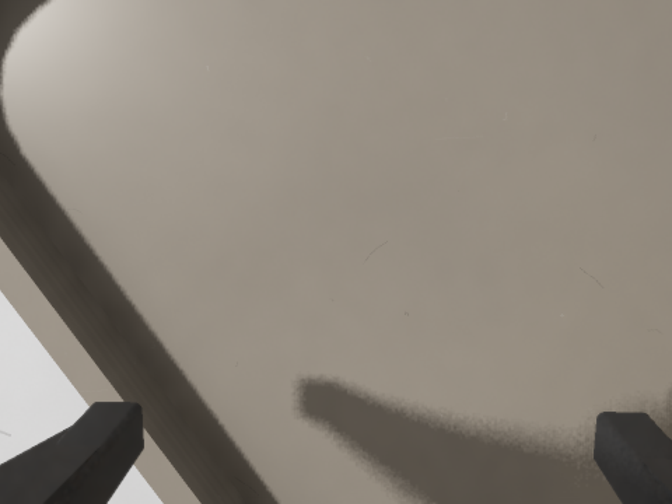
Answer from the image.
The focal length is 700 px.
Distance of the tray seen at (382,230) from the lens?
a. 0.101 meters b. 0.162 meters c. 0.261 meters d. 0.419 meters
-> b
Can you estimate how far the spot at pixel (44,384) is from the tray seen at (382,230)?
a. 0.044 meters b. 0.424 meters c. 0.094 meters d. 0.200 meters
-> c
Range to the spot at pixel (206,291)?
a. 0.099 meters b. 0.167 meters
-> b
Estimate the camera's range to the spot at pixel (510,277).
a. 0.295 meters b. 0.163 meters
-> b
